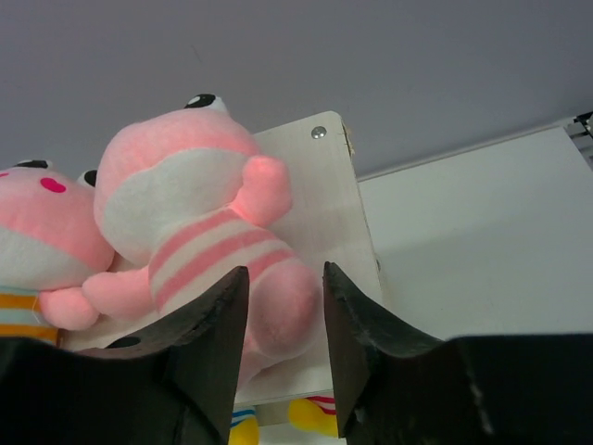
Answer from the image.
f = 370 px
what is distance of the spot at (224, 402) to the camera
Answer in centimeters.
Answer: 8.8 cm
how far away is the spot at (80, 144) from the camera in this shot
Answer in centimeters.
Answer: 52.0 cm
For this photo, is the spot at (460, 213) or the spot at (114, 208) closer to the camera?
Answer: the spot at (114, 208)
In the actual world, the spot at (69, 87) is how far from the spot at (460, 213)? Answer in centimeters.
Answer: 57.5 cm
